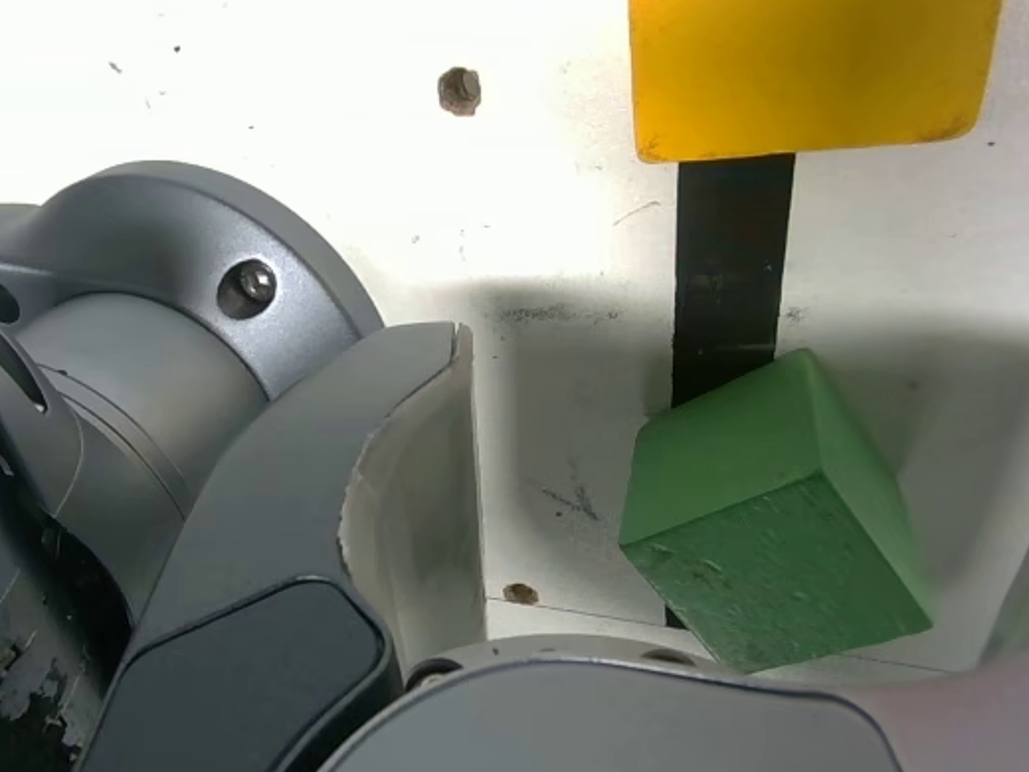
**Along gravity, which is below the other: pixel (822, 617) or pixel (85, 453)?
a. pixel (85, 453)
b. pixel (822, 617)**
b

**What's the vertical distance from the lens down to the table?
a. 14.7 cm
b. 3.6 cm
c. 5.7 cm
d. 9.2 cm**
a

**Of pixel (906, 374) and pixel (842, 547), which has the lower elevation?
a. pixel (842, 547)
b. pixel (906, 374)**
b

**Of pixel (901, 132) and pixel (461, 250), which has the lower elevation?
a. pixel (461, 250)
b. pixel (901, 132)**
a

